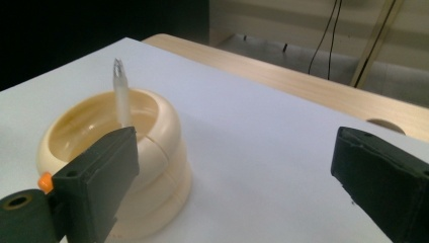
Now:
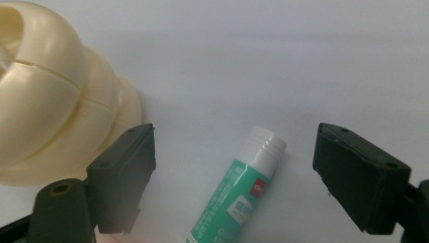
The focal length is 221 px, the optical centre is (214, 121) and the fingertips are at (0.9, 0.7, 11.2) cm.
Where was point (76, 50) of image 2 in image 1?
[177, 135]
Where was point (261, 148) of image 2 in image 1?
out of view
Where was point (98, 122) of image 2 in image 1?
[164, 191]
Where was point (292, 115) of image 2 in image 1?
out of view
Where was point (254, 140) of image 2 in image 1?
out of view
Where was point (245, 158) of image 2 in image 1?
out of view
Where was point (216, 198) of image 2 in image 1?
out of view
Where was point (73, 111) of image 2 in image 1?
[156, 178]
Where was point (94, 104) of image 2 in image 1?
[168, 177]
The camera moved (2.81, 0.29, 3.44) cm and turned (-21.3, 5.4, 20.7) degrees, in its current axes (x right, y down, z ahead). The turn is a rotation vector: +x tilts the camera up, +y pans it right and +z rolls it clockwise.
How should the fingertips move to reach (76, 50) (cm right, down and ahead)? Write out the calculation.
Same point in image 1: (177, 135)
Lens distortion: small
With the camera's turn undone = (177, 135) rotated by (21.3, -5.4, -20.7) degrees = (146, 69)
Shift in x = 146 - 76 = 70 px
Pixels from centre = 146 - 214 = -68 px
Depth = (focal length * move right - pixels from centre * move ahead) / shift = (221 * 2.81 - (-68) * 3.44) / 70 = (621.01 - (-233.92)) / 70 = 854.93 / 70 = 12.2 cm
Right of the camera = (x - centre x) * depth / focal length = (76 - 214) * 12.2 / 221 = -7.6 cm
Down from the camera = (y - centre y) * depth / focal length = (50 - 121) * 12.2 / 221 = -3.9 cm
Offset = (right, down, depth) - fingertips = (-7.6, -3.9, 12.2) - (0.9, 0.7, 11.2) = (-8.5, -4.6, 1.0) cm
Between the fingers? no
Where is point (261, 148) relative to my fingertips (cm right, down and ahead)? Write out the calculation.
Same point in image 1: out of view, so can't triangulate
Depth ~ 13.3 cm
Right of the camera = (x - centre x) * depth / focal length = (261 - 214) * 13.3 / 221 = 2.8 cm
Down from the camera = (y - centre y) * depth / focal length = (148 - 121) * 13.3 / 221 = 1.6 cm
Offset = (right, down, depth) - fingertips = (2.8, 1.6, 13.3) - (0.9, 0.7, 11.2) = (1.9, 0.9, 2.1) cm
Between the fingers? no
